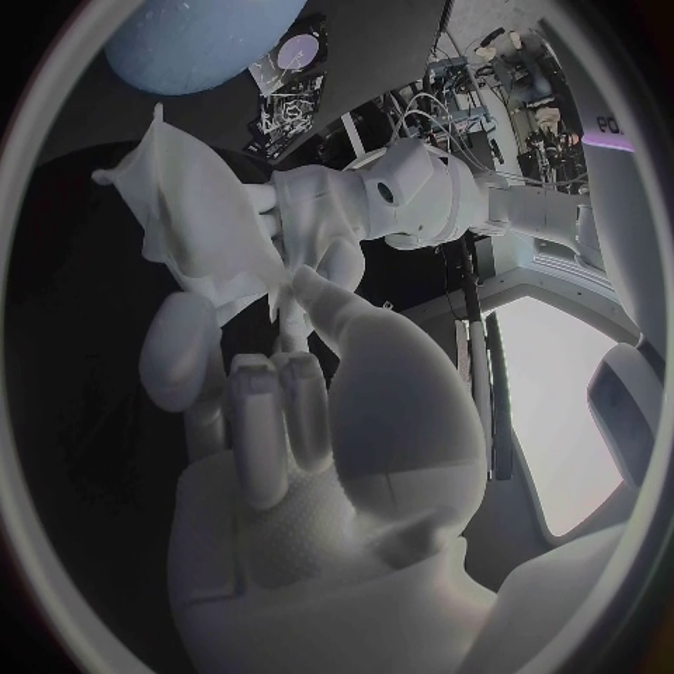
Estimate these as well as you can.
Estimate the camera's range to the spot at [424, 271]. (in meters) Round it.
About 2.67 meters
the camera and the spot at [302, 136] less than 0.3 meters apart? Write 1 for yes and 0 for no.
0
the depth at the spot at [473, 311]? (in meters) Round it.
About 0.49 meters
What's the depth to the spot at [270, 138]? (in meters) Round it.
About 0.41 meters
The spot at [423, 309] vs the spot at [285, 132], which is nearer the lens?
The spot at [285, 132]
